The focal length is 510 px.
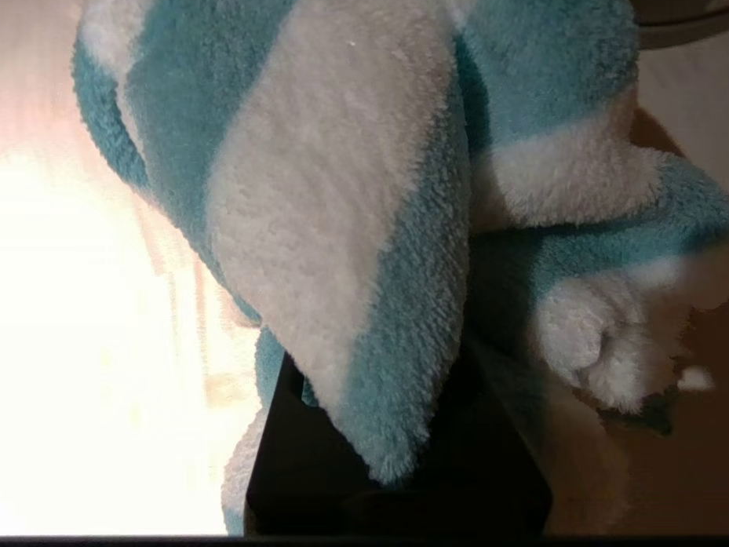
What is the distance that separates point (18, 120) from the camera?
32.8 cm

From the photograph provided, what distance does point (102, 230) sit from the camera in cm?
29.7

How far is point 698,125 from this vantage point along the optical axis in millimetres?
214

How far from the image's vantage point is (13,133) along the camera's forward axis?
1.077 ft

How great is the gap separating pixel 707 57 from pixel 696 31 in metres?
0.012

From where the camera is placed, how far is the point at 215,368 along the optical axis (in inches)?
10.46

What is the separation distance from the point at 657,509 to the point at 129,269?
284 millimetres

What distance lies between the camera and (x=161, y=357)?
276 millimetres

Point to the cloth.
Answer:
(374, 192)

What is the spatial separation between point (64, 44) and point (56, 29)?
1.7 centimetres

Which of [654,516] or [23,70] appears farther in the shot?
[23,70]

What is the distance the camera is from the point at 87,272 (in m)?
0.297

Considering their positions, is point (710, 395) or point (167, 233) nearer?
point (710, 395)

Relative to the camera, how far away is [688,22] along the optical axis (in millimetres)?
206

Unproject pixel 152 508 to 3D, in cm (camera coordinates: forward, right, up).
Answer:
(26.7, -11.7, -12.9)

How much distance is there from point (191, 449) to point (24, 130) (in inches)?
9.61

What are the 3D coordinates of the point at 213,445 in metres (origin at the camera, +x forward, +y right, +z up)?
(0.261, -0.081, -0.091)
